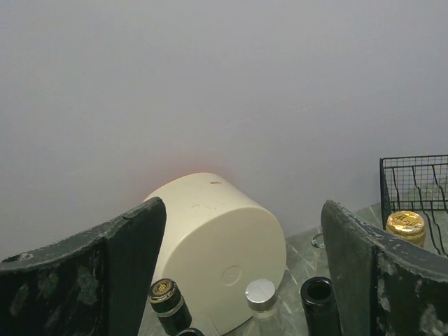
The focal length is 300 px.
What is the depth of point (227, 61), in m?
0.559
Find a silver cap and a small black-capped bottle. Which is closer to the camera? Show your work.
Silver cap: pixel (260, 290), depth ~ 32.0 cm
Small black-capped bottle: pixel (167, 302), depth ~ 28.2 cm
Depths: 28.2 < 32.0
Answer: small black-capped bottle
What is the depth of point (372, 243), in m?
0.090
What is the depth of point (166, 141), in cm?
57.9
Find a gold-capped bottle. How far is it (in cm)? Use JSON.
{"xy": [404, 225], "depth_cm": 23.5}
